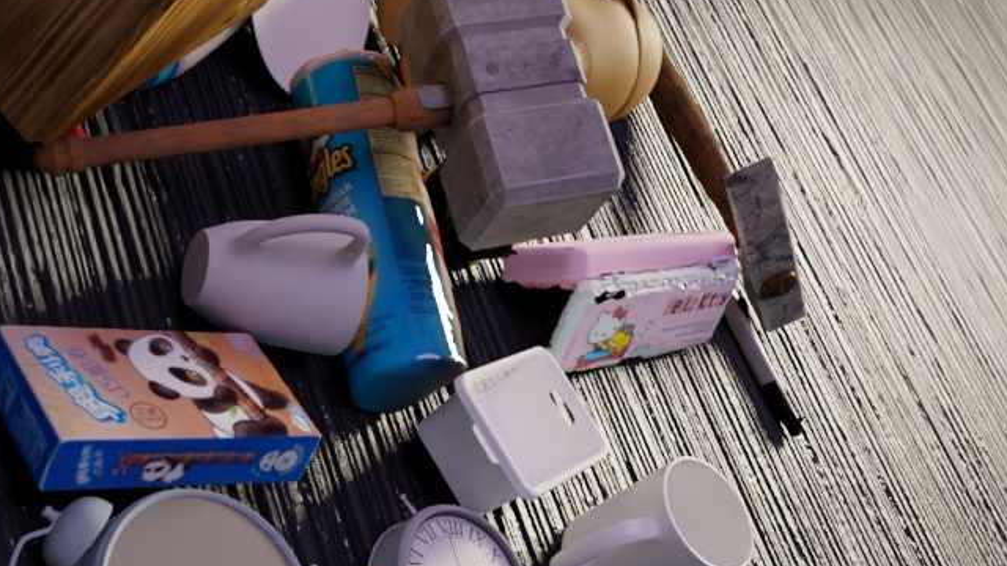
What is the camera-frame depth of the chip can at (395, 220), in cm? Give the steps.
Opposite edges: (340, 52), (412, 406)
Physical size across the view ~ 22.4 cm
Size in the image = sqrt((412 - 340)**2 + (406 - 52)**2) = 361 px
Focal length ~ 1440 px
Depth = focal length * physical size / size in the image = 1440 * 22.4 / 361 = 89.4 cm
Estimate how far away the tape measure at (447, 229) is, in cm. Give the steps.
Opposite edges: (425, 172), (500, 258)
Physical size across the view ~ 7.5 cm
Size in the image = sqrt((500 - 425)**2 + (258 - 172)**2) = 114 px
Depth = focal length * physical size / size in the image = 1440 * 7.5 / 114 = 94.7 cm
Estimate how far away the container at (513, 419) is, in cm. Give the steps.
Opposite edges: (439, 472), (577, 391)
Physical size across the view ~ 9.6 cm
Size in the image = sqrt((577 - 439)**2 + (472 - 391)**2) = 160 px
Depth = focal length * physical size / size in the image = 1440 * 9.6 / 160 = 86.4 cm
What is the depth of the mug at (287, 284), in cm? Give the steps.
Opposite edges: (180, 284), (370, 284)
Physical size across the view ~ 10.6 cm
Size in the image = 370 - 180 = 190 px
Depth = focal length * physical size / size in the image = 1440 * 10.6 / 190 = 80.3 cm
